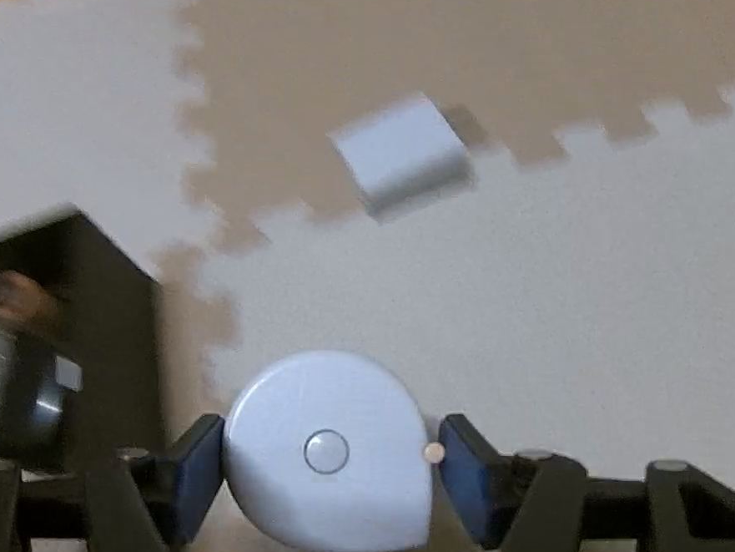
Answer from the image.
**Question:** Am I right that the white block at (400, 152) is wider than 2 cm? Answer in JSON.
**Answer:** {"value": true}

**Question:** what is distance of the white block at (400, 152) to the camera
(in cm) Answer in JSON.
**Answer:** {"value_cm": 25.4}

